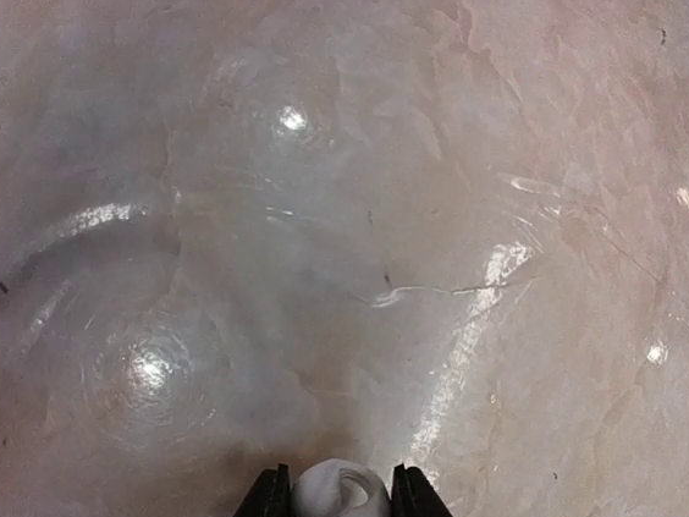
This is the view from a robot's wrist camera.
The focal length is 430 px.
measured depth of the point at (334, 435) - 0.111 m
the tabletop @ (310, 223) distance from lens - 0.122 m
camera depth of the point at (99, 315) - 0.103 m
farthest of the point at (541, 44) and the point at (330, 230) - The point at (541, 44)
direct distance the tabletop @ (310, 223)–the point at (334, 435) - 0.060 m
camera depth of the point at (347, 126) - 0.132 m
the point at (343, 243) or the point at (485, 136) farther away - The point at (485, 136)
